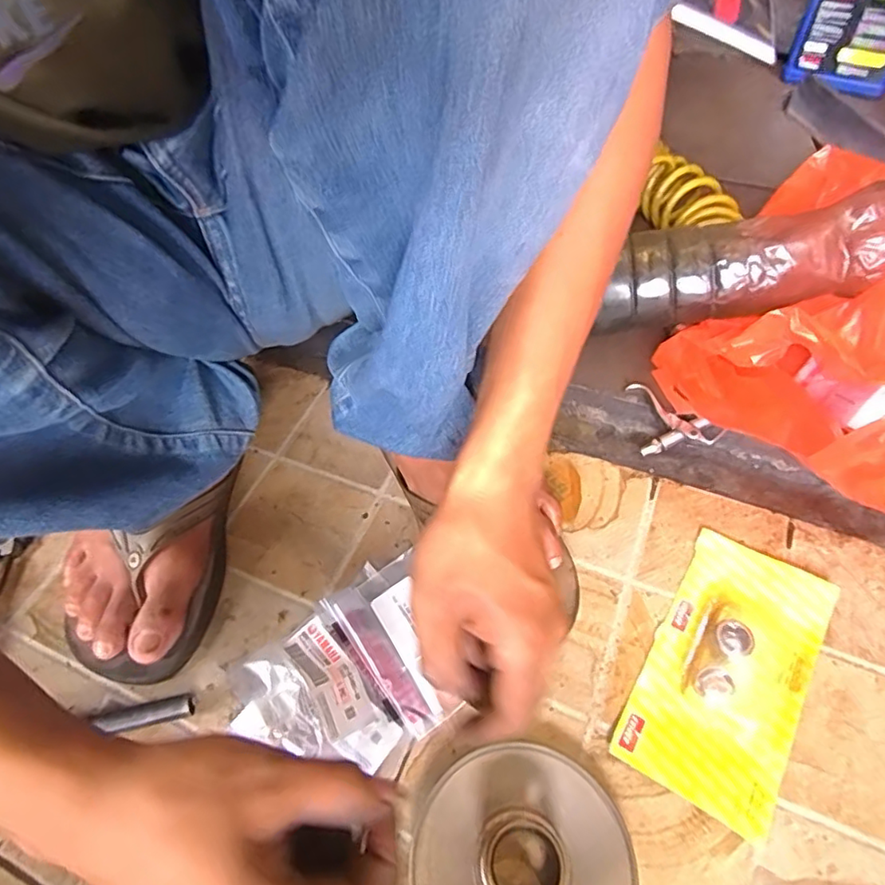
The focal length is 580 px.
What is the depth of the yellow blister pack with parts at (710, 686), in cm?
37.2
